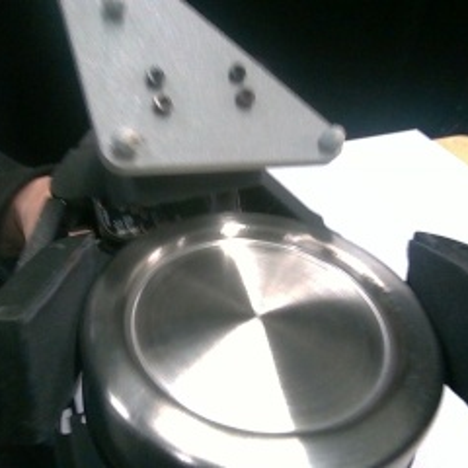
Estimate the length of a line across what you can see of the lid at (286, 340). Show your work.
Physical span ≈ 6.5 cm
Edges: (84, 340), (433, 340)
Apparent span = 433 - 84 = 349 px
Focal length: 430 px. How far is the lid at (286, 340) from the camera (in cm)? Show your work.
Distance = focal length × physical span / apparent span = 430 × 6.5 / 349 = 8.0 cm
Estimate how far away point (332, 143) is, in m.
0.105
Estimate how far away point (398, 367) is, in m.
0.075
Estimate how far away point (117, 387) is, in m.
0.068
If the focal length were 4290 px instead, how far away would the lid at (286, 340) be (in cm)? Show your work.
Distance = focal length × physical span / apparent span = 4290 × 6.5 / 349 = 79.9 cm
